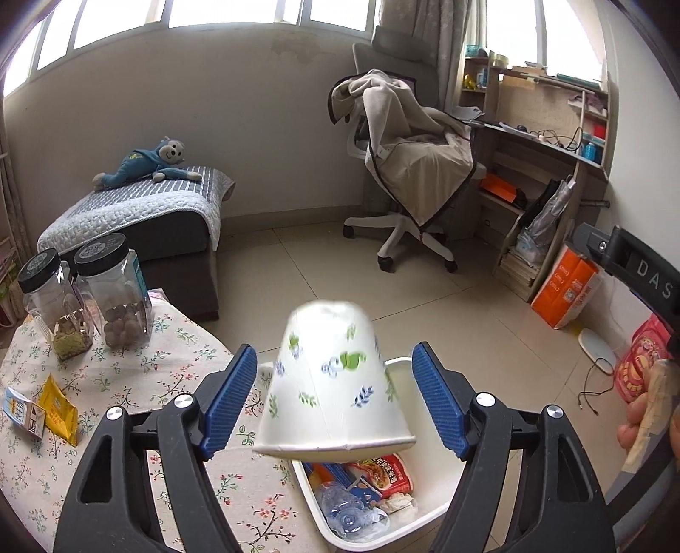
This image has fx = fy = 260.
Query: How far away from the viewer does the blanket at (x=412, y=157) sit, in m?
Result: 0.760 m
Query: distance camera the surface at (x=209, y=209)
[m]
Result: 0.581 m
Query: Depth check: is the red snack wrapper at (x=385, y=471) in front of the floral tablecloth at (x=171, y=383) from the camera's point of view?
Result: No
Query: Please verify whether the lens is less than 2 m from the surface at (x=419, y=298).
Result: Yes
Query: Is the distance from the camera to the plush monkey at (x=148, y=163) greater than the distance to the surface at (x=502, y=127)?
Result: No
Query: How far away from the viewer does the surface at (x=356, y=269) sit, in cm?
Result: 105.4 cm
